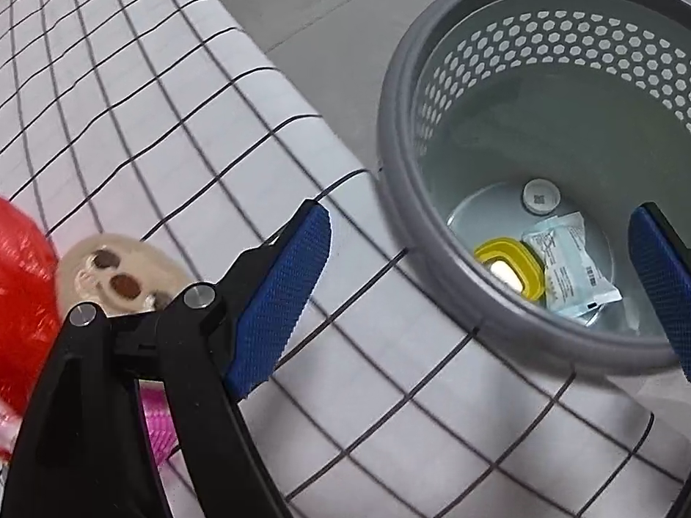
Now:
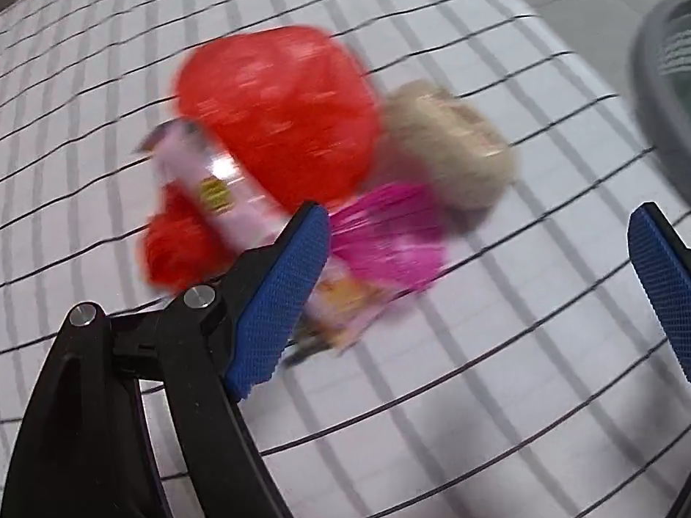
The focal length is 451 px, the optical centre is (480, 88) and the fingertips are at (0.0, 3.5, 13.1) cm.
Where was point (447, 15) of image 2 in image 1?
[163, 94]
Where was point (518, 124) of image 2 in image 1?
[227, 251]
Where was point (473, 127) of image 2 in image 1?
[131, 305]
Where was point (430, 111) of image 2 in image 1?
[85, 295]
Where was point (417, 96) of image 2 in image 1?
[77, 270]
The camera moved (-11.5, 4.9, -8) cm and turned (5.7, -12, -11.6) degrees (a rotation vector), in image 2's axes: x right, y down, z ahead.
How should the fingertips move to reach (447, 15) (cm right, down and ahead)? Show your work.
In image 1: (163, 94)
Lens distortion: too large to triangulate
Estimated depth ~ 33.9 cm
Right of the camera = (x - centre x) * depth / focal length = (447 - 480) * 33.9 / 451 = -2.5 cm
Down from the camera = (y - centre y) * depth / focal length = (15 - 88) * 33.9 / 451 = -5.5 cm
Offset = (right, down, depth) - fingertips = (-2.5, -5.5, 33.9) - (0.0, 3.5, 13.1) = (-2.5, -9.0, 20.8) cm
Is that point where the fingertips would close? no
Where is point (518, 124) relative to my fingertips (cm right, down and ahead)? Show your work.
In image 1: (227, 251)
Lens distortion: too large to triangulate
Estimated depth ~ 27.5 cm
Right of the camera = (x - centre x) * depth / focal length = (518 - 480) * 27.5 / 451 = 2.3 cm
Down from the camera = (y - centre y) * depth / focal length = (124 - 88) * 27.5 / 451 = 2.2 cm
Offset = (right, down, depth) - fingertips = (2.3, 2.2, 27.5) - (0.0, 3.5, 13.1) = (2.3, -1.3, 14.4) cm
Is that point where the fingertips would close? no
